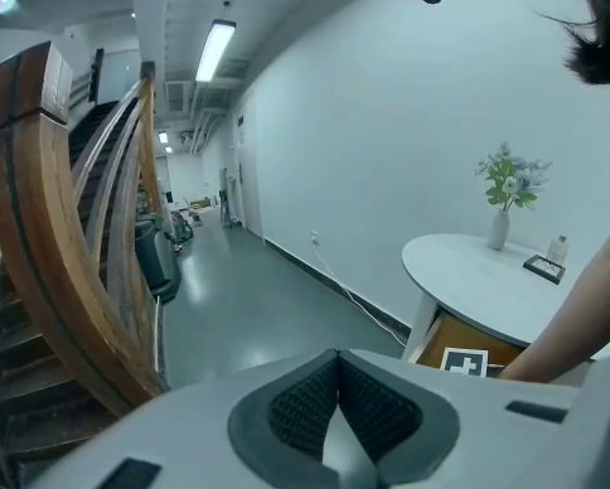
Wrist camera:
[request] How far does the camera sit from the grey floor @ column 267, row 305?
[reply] About 141 centimetres
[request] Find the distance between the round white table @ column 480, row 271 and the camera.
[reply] About 32 centimetres
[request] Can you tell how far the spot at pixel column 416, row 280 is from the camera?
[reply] About 32 centimetres
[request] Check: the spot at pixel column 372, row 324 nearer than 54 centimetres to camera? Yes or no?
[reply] No
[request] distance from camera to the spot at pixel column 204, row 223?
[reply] About 385 centimetres
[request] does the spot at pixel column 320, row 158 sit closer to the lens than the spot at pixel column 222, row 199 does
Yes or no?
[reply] Yes
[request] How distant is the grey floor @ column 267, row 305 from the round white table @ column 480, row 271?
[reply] About 135 centimetres
